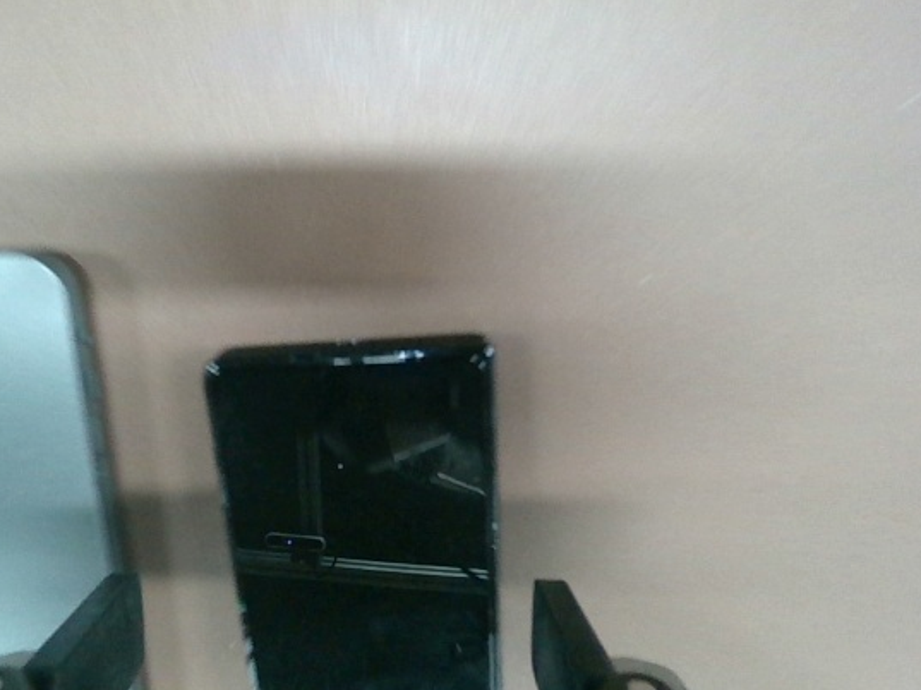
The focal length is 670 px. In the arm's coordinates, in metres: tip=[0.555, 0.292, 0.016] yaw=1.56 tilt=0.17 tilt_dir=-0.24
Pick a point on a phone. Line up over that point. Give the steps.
Phone: at (359, 524)
Spot straight below the gripper: (346, 584)
Error right in the picture ≈ 0.004 m
Error up in the picture ≈ 0.017 m
Picture right, in the arm's axes = (cos(yaw), sin(yaw)) = (cos(1.56), sin(1.56)) = (0.011, 1.000)
Picture up, in the arm's axes = (-sin(yaw), cos(yaw)) = (-1.000, 0.011)
Move = error right * picture right + error up * picture up = 0.004 * (0.011, 1.000) + 0.017 * (-1.000, 0.011) = (-0.017, 0.004) m
Goal = tip + move = (0.555, 0.292) + (-0.017, 0.004) = (0.538, 0.296) m
Distance to move = sqrt((-0.017)^2 + 0.004^2) = 0.017 m
Lined up to begin with (within 0.02 m)? 0.017 < 0.02, so yes
